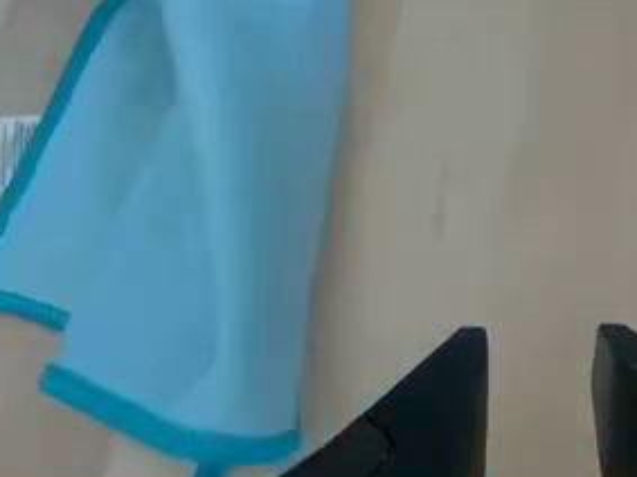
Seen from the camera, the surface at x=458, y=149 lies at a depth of 22 centimetres.
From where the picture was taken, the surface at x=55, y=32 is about 26 centimetres away.
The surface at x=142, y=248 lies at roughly 23 centimetres from the camera.
